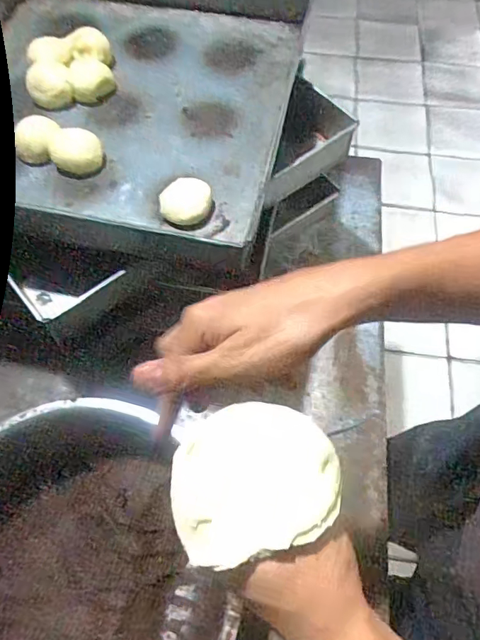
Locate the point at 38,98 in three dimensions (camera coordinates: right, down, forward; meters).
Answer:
(-0.263, -0.289, 0.638)

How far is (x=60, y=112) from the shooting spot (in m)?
0.638

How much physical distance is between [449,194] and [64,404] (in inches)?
66.85

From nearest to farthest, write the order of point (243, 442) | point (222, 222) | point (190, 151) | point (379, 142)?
point (243, 442) → point (222, 222) → point (190, 151) → point (379, 142)

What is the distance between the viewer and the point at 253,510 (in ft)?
0.805

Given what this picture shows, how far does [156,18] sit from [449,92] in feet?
5.693

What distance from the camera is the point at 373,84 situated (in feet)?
7.023

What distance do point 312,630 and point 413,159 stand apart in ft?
6.080

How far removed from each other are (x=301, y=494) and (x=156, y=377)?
0.362 feet

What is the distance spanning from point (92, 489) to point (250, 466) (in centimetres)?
40.6

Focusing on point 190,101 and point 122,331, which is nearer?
point 122,331

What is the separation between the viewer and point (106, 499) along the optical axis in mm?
597

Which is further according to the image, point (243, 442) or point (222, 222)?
point (222, 222)

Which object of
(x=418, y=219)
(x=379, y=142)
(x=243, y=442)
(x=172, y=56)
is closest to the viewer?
(x=243, y=442)

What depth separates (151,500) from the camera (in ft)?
2.002

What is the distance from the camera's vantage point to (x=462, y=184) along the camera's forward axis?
1844 millimetres

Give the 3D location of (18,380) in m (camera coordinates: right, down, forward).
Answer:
(-0.315, 0.086, 0.694)

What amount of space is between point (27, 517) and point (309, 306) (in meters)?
0.455

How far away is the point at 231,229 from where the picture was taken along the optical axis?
0.547 metres

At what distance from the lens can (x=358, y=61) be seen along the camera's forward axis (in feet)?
7.134

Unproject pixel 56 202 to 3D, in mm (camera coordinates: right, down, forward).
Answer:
(-208, -134, 555)

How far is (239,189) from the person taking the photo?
57.7 cm
